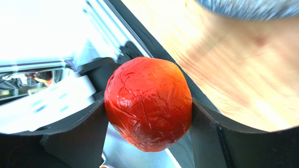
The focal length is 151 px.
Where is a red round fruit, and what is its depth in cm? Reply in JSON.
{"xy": [149, 103], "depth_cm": 10.5}
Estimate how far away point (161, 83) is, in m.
0.11
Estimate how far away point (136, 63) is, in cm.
12.5
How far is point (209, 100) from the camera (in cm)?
27.4
